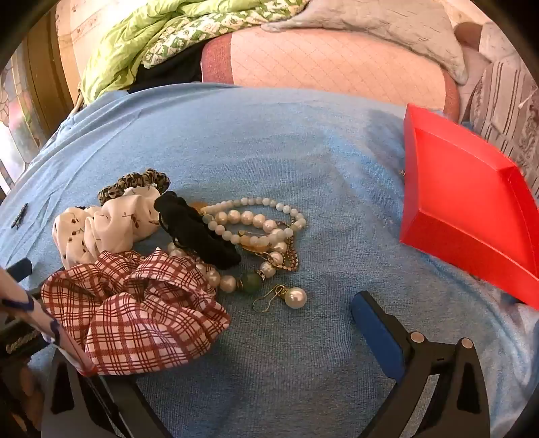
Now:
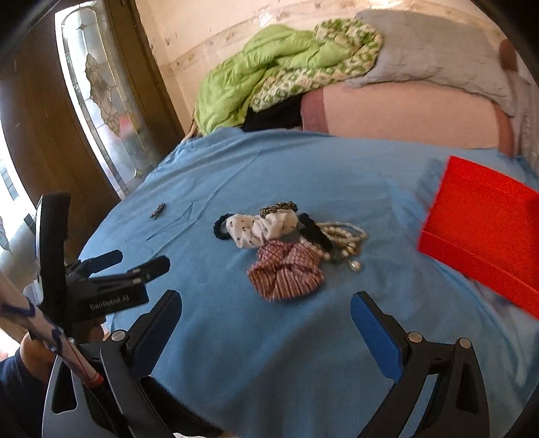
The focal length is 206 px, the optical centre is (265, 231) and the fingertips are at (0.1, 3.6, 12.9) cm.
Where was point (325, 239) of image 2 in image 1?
[218, 241]
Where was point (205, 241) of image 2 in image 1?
[48, 259]
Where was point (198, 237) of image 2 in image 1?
[44, 253]
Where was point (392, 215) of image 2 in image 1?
[341, 181]
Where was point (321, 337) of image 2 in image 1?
out of view
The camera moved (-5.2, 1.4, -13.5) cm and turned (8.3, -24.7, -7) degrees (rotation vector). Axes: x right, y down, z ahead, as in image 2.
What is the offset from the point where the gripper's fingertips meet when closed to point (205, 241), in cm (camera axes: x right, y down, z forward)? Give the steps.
In image 1: (48, 259)
Lens distortion: too large to triangulate
Depth by eye ≈ 32.4 cm
Right of the camera ≈ -9.7 cm
Down from the camera ≈ 1.5 cm
From the fingertips = (right, down, depth) - fingertips = (-9.7, 1.5, 32.4) - (0.1, 3.6, 12.9) = (-9.8, -2.1, 19.5) cm
Between the fingers? no
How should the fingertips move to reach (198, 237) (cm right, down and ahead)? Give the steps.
In image 1: (44, 253)
Lens distortion: too large to triangulate
Depth by eye ≈ 33.5 cm
Right of the camera ≈ -11.2 cm
Down from the camera ≈ 0.9 cm
From the fingertips = (right, down, depth) - fingertips = (-11.2, 0.9, 33.5) - (0.1, 3.6, 12.9) = (-11.3, -2.7, 20.6) cm
Between the fingers? no
